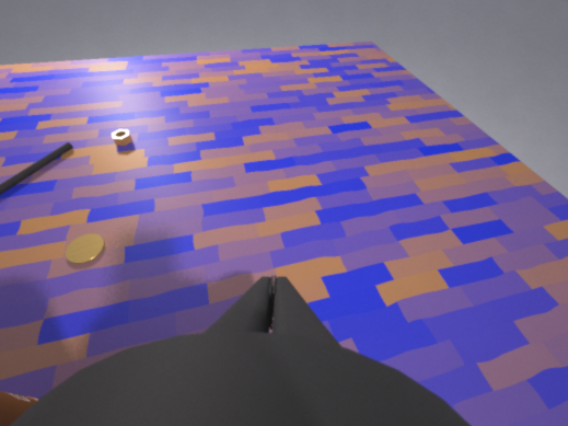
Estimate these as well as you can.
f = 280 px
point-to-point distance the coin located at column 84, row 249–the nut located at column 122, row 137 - 13.1 centimeters
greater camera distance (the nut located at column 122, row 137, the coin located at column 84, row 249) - the nut
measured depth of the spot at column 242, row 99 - 35.9 centimeters
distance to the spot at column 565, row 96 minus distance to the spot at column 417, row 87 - 140.4 centimeters
